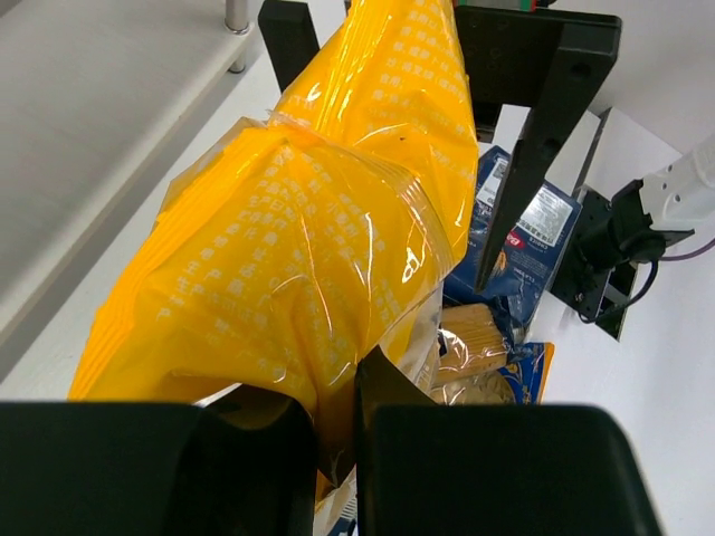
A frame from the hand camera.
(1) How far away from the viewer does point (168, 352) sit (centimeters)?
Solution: It's 8.3 cm away.
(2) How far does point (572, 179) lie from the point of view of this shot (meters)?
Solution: The camera is 0.679 m from point (572, 179).
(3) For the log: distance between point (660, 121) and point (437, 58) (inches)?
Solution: They're about 31.5 in apart.
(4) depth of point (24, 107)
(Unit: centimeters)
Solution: Maybe 41.8 cm.
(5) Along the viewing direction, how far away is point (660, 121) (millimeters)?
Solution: Maybe 729 mm.
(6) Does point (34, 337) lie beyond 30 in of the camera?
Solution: nope
